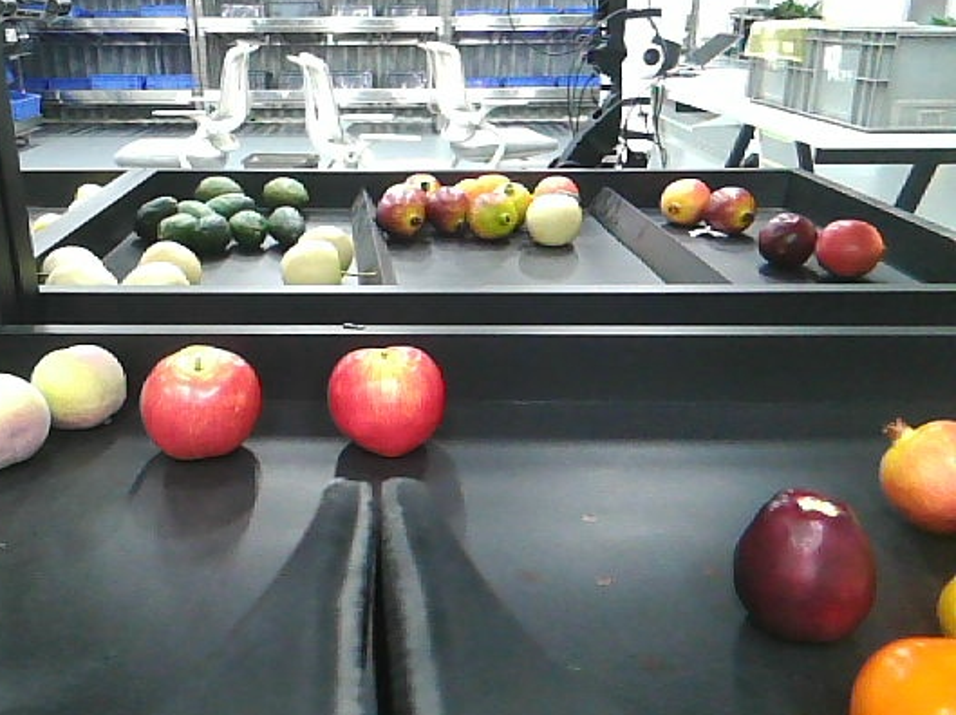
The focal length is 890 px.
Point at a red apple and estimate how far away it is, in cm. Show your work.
Position in the image: (203, 389)
Endpoints: (140, 402), (261, 402)
Span in pixels = 261 − 140 = 121 px
True span ≈ 9.8 cm
Depth = focal length × true span ÷ span in pixels = 890 × 9.8 ÷ 121 = 72.1 cm
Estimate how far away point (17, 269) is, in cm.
90.7
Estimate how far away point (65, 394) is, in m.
0.773
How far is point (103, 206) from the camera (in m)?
1.347
